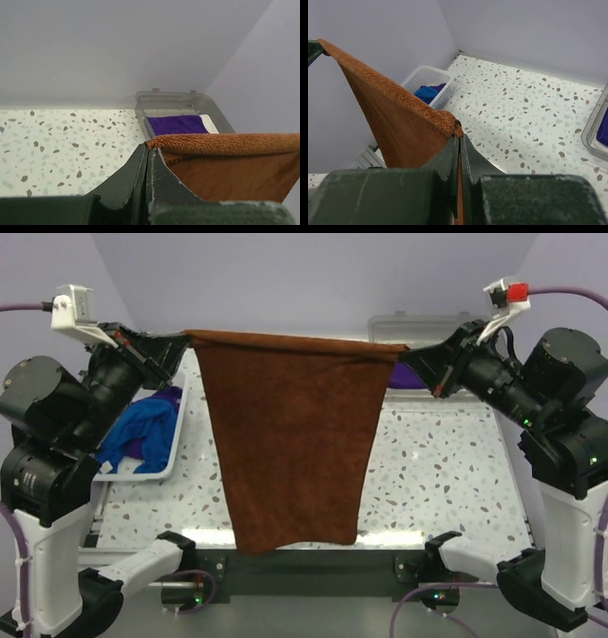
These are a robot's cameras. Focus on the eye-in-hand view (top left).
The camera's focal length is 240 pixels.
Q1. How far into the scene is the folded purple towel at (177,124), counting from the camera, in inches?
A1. 38.7 inches.

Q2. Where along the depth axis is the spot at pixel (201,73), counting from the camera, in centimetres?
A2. 103.6 centimetres.

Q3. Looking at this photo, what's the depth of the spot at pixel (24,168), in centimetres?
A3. 65.4 centimetres.

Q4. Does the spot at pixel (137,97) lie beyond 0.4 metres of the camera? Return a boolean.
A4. True

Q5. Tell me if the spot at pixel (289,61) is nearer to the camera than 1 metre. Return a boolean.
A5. True

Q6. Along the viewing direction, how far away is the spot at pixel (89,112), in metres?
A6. 0.883 metres.

